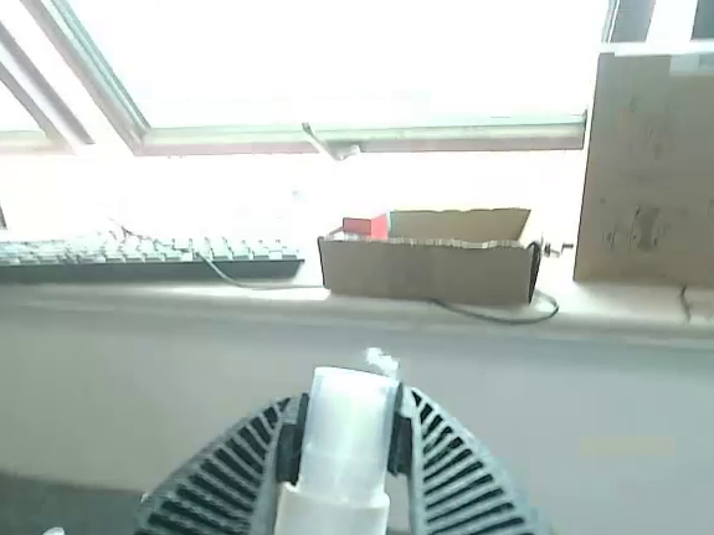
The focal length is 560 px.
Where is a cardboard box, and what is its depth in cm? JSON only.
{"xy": [460, 257], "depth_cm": 46.1}
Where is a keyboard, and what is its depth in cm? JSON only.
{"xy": [101, 257], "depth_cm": 64.0}
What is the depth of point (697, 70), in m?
0.42
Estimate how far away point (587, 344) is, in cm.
47.4
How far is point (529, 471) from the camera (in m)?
0.54
